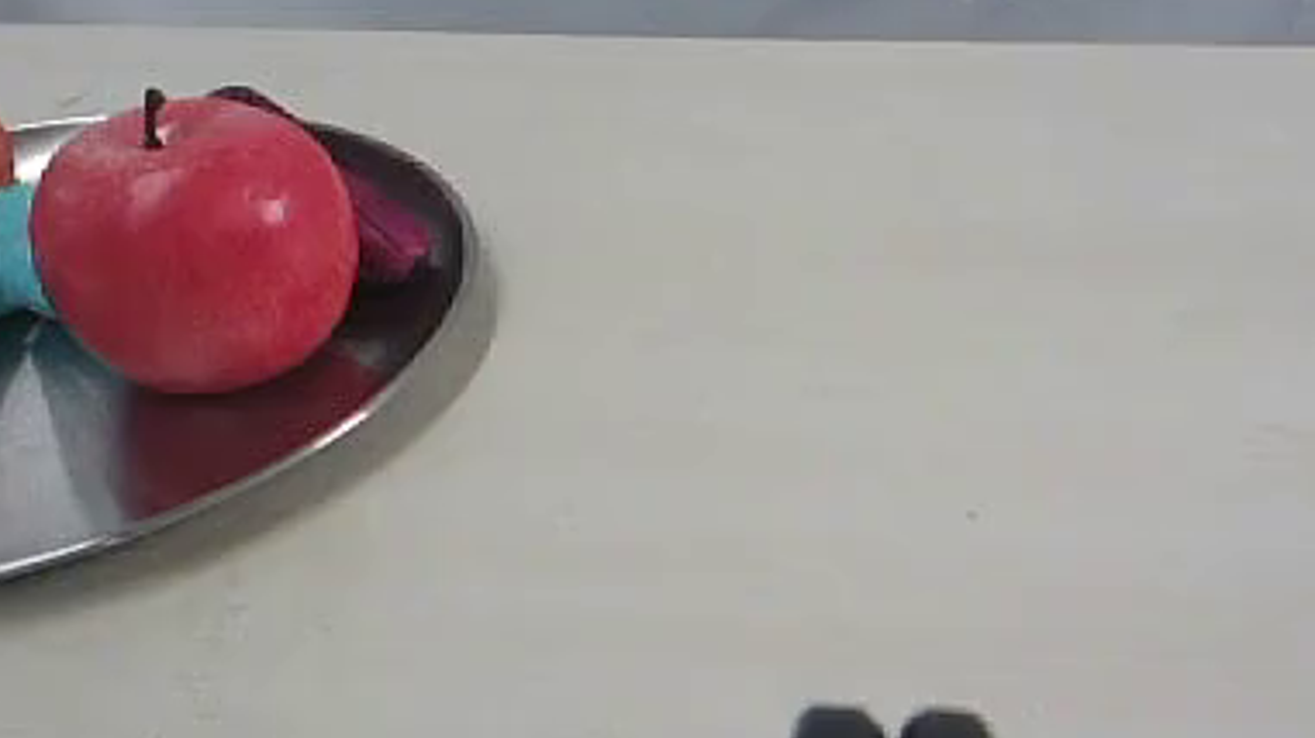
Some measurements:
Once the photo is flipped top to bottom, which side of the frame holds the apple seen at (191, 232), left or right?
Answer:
left
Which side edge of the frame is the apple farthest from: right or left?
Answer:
right
